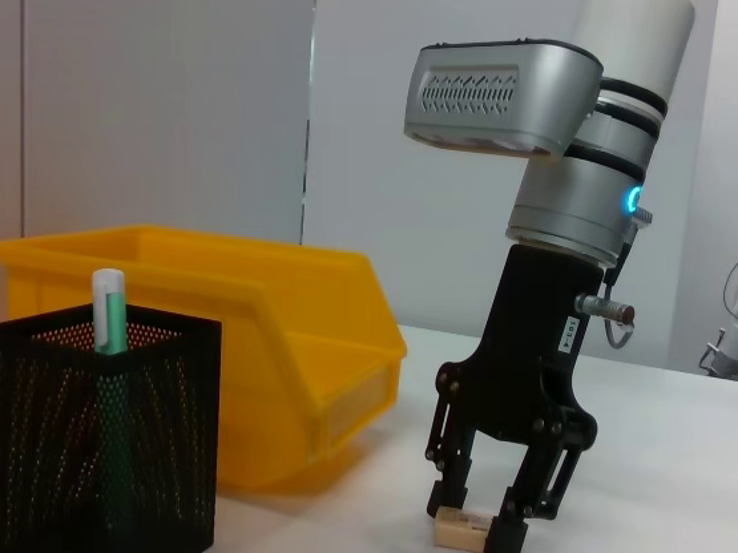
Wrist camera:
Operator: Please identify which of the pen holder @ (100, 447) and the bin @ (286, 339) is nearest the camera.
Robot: The pen holder, I think.
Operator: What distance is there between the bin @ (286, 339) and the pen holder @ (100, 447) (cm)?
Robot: Approximately 12.0 centimeters.
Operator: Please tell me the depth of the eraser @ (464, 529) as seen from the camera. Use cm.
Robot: Looks like 40.2 centimeters.
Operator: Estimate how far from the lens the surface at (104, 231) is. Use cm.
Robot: It's roughly 55.9 centimeters from the lens.
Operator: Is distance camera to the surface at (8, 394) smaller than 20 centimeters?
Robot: No
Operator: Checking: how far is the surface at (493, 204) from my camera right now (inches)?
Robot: Somewhere near 33.3 inches.
